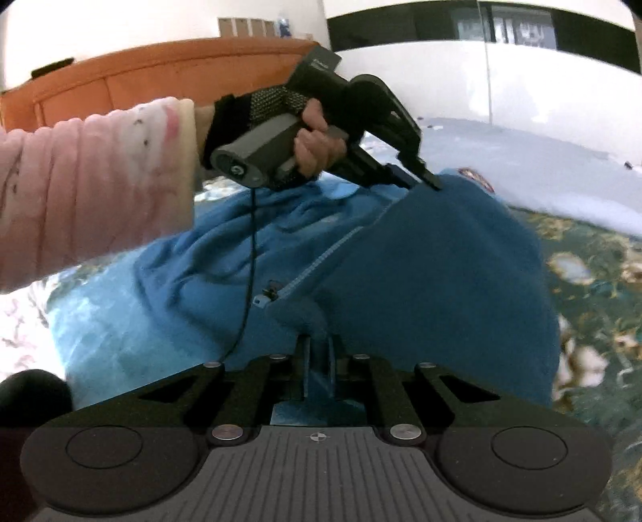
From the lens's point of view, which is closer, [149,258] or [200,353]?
[200,353]

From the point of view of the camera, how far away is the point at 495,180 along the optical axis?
18.48 inches

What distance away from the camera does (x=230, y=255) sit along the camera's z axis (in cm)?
40.7

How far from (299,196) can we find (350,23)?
186.5 centimetres

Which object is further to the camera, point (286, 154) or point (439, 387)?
point (286, 154)

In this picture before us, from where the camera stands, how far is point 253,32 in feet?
3.98

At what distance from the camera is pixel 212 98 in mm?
1039

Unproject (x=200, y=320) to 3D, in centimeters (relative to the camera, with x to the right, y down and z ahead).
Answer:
(-12.0, 4.6, 28.9)

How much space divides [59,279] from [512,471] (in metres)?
0.73

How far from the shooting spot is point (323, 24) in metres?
1.56

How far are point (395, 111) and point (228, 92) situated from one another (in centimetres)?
116.7

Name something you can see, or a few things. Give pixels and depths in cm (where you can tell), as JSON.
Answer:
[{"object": "jacket", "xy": [421, 281]}, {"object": "pink sleeve", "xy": [92, 181]}, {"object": "green floral bedspread", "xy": [594, 281]}, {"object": "orange wooden headboard", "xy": [161, 76], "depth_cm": 84.6}]

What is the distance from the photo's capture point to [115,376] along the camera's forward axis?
243 millimetres

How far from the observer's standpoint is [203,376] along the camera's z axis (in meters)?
0.08

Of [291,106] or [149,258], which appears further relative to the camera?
[149,258]

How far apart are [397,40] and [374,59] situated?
0.705ft

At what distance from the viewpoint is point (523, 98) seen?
1159 mm

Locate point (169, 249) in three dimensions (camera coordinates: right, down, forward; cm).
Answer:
(-24.1, -4.3, 44.7)
